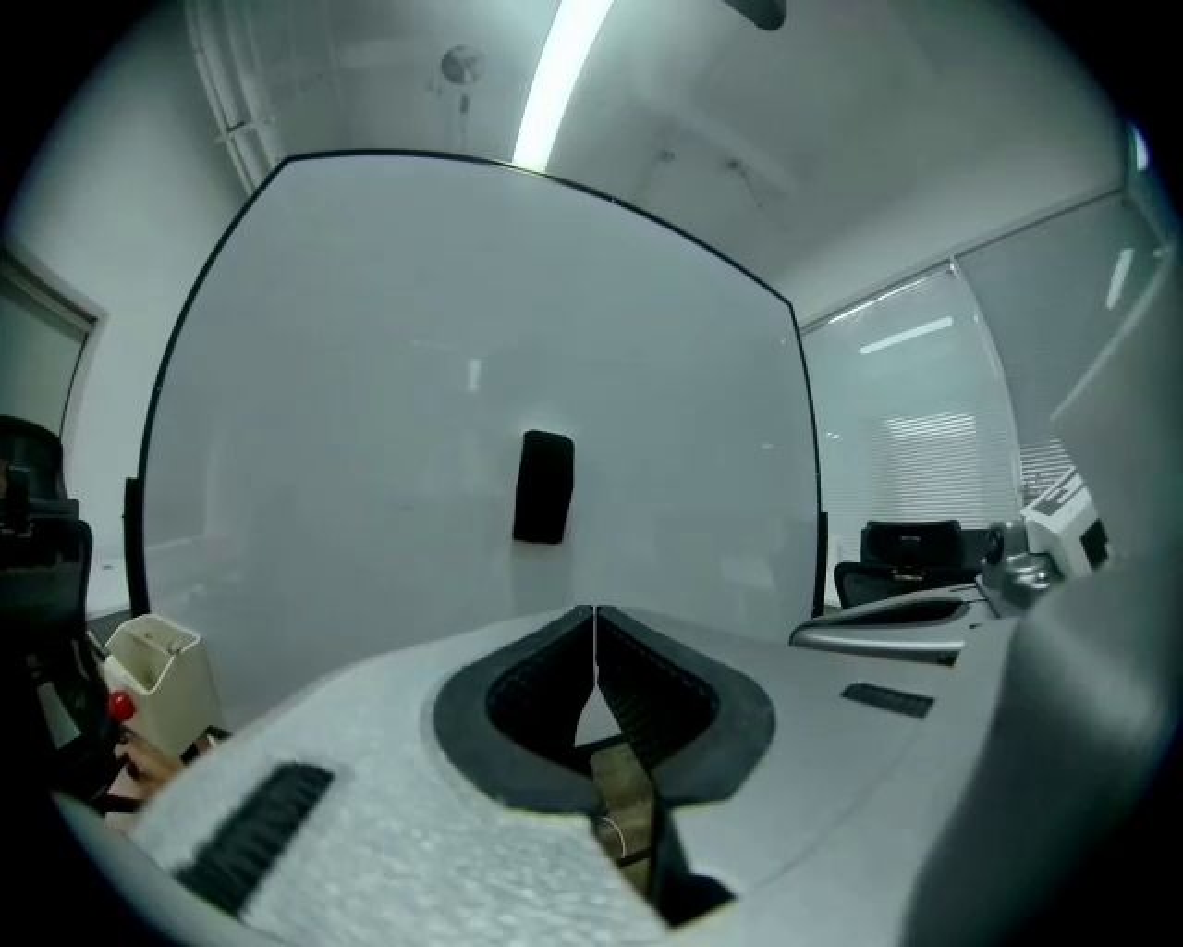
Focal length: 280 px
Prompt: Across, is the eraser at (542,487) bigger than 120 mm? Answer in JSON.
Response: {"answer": false}

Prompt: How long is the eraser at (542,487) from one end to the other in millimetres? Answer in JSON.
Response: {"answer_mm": 108}

